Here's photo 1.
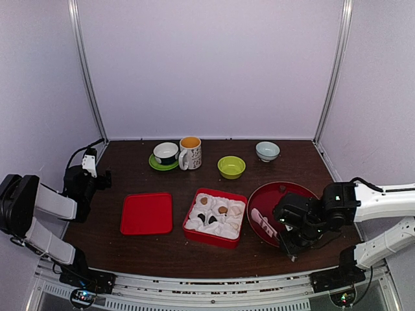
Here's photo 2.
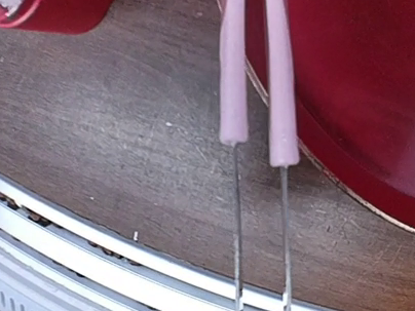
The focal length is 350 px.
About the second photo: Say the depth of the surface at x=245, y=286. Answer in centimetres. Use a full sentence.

The distance between the lens and the surface at x=245, y=286 is 18.7 centimeters.

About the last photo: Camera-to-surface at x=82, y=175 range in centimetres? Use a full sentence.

The camera sees the surface at x=82, y=175 at a depth of 19.3 centimeters.

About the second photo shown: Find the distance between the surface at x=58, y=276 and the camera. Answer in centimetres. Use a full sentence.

From the lens, the surface at x=58, y=276 is about 22.0 centimeters away.

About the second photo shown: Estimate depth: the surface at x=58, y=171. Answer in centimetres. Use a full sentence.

Measured from the camera, the surface at x=58, y=171 is 19.7 centimeters away.

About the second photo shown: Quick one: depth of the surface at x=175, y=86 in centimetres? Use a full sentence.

From the lens, the surface at x=175, y=86 is about 16.8 centimeters away.

